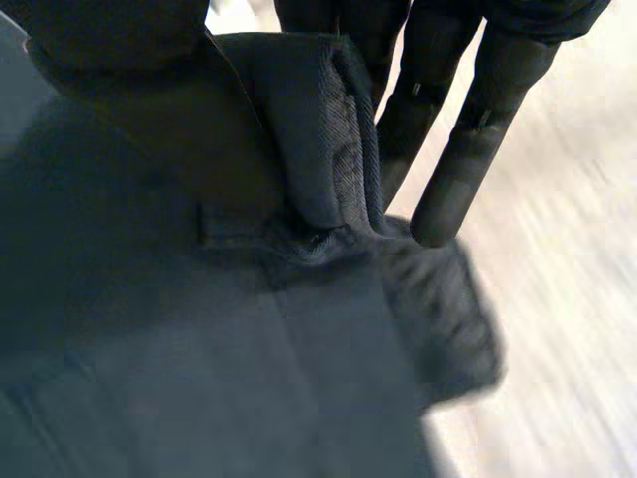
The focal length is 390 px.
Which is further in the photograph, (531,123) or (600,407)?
(531,123)

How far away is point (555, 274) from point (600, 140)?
0.648ft

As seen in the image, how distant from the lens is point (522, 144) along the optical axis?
57.9cm

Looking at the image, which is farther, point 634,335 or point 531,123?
point 531,123

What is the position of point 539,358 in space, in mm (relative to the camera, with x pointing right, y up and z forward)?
(297, -162, 514)

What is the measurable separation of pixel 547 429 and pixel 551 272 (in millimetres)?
202

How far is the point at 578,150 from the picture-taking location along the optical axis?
54.7 centimetres

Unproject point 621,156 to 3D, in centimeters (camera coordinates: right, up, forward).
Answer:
(41.5, 10.7, 52.5)

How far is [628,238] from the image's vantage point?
0.503 meters

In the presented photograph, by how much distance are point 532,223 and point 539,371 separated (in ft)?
0.659

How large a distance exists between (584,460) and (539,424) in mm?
56

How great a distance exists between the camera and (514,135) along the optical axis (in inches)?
23.09

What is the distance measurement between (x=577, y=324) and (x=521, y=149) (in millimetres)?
256

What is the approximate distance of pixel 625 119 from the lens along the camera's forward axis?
1.746 feet

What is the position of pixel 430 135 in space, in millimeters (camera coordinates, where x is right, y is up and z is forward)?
(188, 163, 639)

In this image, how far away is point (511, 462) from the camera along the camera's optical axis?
0.503m

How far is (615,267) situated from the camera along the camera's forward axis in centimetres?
50.2

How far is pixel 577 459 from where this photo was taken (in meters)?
0.477

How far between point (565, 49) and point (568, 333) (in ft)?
1.365

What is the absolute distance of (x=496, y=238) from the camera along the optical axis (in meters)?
0.567
